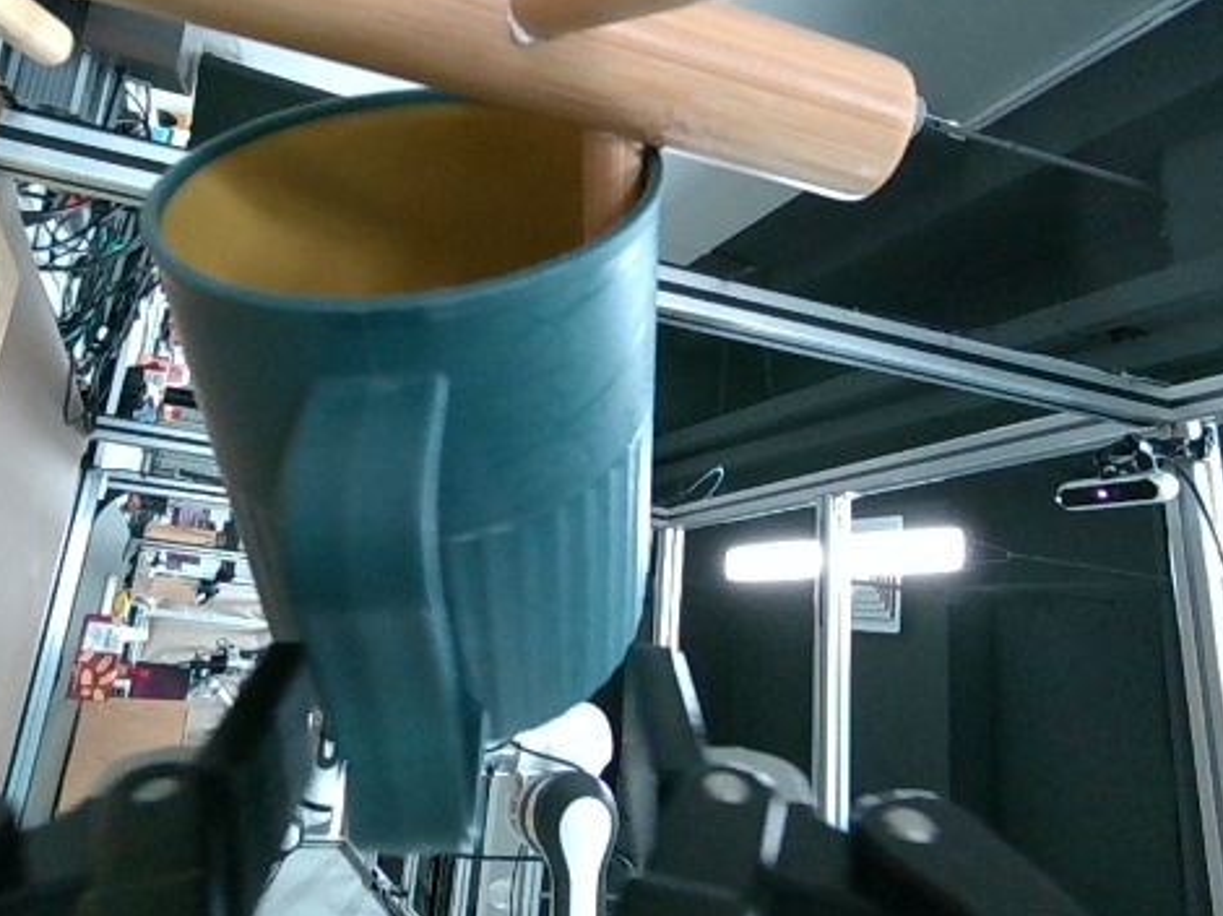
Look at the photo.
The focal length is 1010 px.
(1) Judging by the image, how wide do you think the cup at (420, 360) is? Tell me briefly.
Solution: Maybe 6.7cm.
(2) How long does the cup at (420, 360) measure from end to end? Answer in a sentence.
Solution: I make the cup at (420, 360) about 11.1cm.
